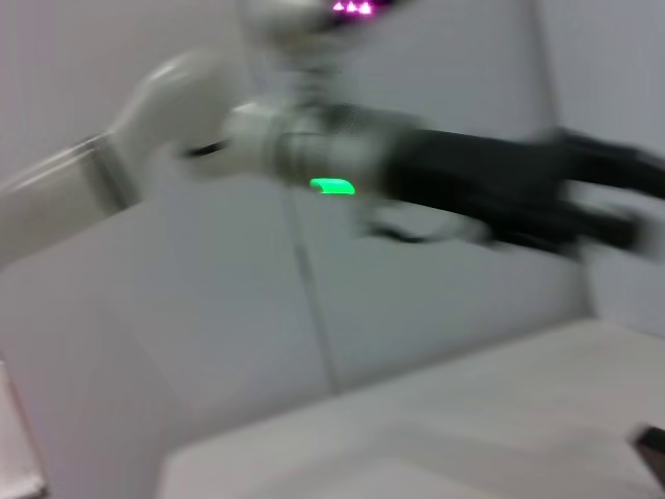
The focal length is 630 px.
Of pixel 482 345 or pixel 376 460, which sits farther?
pixel 482 345

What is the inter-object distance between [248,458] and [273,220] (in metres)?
0.296

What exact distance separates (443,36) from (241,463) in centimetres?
61.5

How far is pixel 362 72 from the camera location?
2.803 feet

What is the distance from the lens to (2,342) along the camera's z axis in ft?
2.521

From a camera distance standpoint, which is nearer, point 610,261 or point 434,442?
point 434,442

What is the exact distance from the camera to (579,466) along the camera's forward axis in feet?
1.839

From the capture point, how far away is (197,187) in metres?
0.801

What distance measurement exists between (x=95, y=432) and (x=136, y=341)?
126 millimetres

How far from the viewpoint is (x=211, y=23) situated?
82.5 cm

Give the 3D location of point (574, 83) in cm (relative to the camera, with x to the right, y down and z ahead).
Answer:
(31.7, -22.7, 85.9)

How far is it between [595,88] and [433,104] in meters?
0.208

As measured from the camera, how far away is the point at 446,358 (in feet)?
2.934

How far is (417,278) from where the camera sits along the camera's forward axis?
871 millimetres

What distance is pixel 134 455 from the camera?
81.2 cm

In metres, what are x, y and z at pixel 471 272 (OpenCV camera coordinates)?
(0.186, 0.030, 0.888)

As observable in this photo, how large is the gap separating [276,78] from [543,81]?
0.379 meters

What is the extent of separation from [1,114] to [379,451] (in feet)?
1.996

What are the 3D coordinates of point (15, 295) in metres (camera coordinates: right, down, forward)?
(-0.391, 0.053, 0.766)

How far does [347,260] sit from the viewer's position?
2.785 feet
